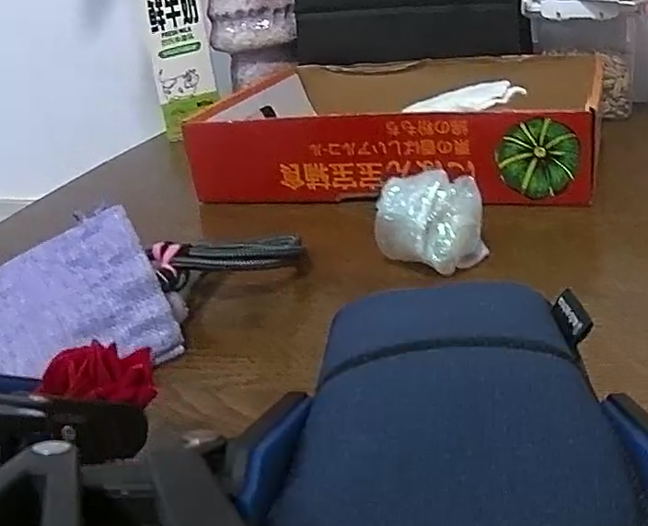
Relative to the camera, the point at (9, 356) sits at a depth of 324 mm.
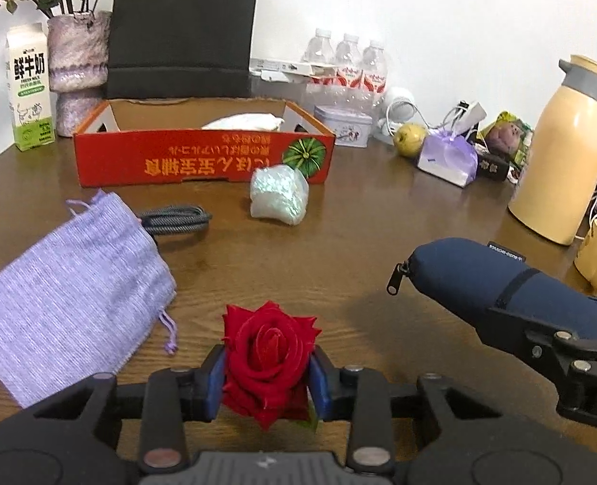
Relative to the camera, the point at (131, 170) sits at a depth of 388 mm.
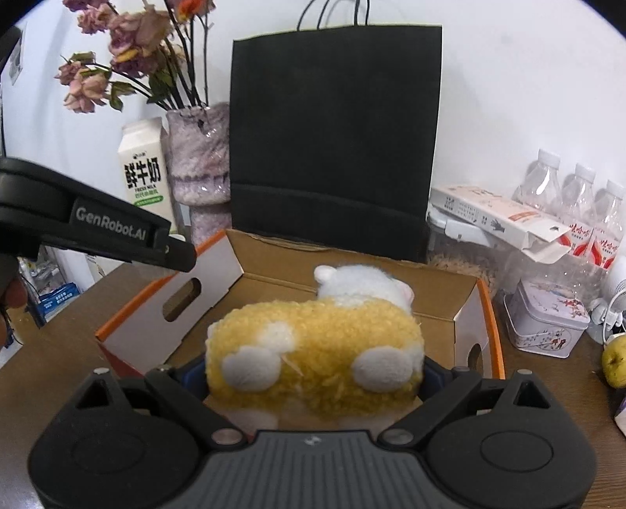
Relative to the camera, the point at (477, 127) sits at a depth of 294 mm.
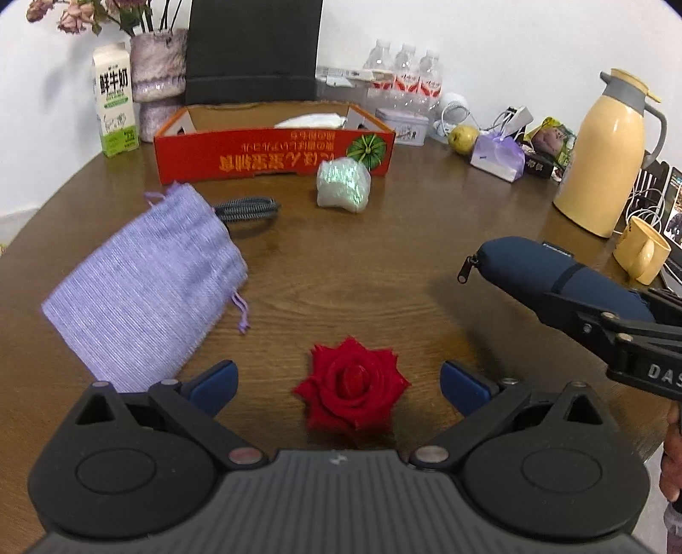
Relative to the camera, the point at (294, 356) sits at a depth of 199 mm.
